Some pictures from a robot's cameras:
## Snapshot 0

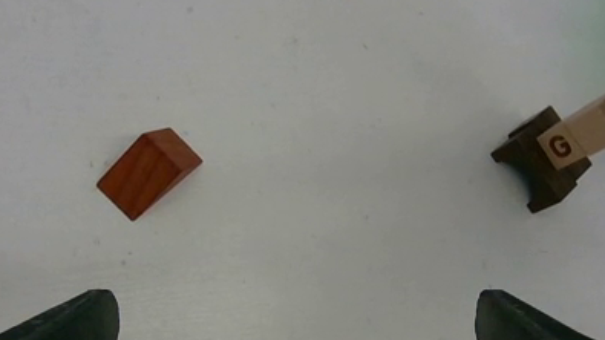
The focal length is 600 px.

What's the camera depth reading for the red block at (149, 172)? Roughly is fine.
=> 13 inches
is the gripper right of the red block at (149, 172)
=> Yes
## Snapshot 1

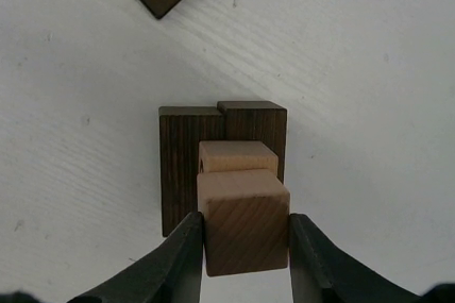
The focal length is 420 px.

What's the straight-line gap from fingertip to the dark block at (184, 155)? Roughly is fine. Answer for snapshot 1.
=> 2 inches
